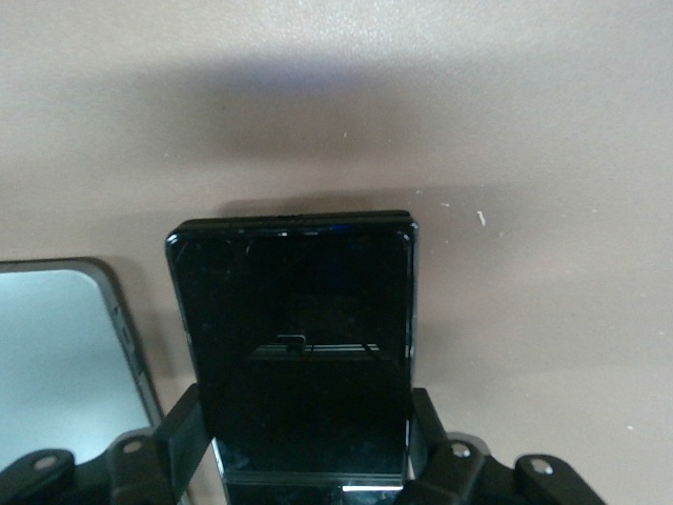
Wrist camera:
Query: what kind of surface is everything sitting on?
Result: It's a plain beige surface with a few small white specks on it.
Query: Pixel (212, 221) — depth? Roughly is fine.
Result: 12 centimeters
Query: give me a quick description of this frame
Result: Two black gripper fingers are on either side of a shiny black phone-like device, with another dark-edged device with a pale screen or face at the left, on a plain beige surface.
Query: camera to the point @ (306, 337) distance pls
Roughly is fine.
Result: 13 centimeters
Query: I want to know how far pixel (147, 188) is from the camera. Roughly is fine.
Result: 14 centimeters
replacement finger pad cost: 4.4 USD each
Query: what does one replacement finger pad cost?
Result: One replacement finger pad costs 4.4 USD.
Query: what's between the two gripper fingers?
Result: A glossy black rectangular device, probably a phone, is between the fingers.
